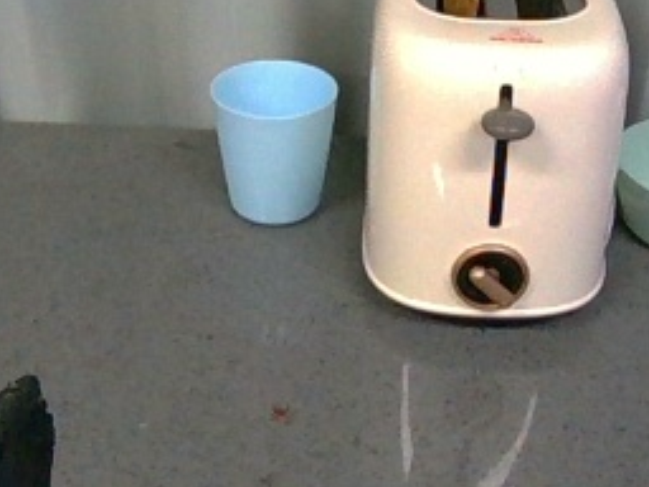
I want the one farther from the camera, point (145,44) or point (173,229). point (145,44)
If I drew a straight line from point (173,229) to point (231,6), how long would it be (millimeters)? Just the number. 162
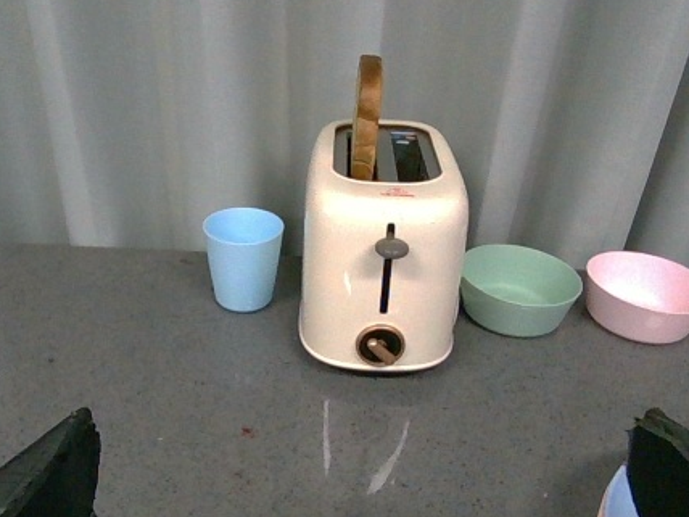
If I drew a straight line from point (156,134) to point (395,408), how long would it be (millimeters)? Just the number. 397
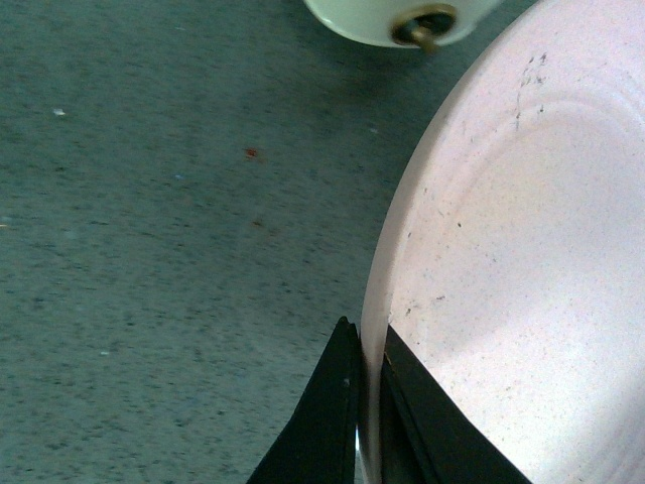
If I drew a straight line from point (289,91) to point (397,442), how long would it be (millimeters)? Just the number. 233
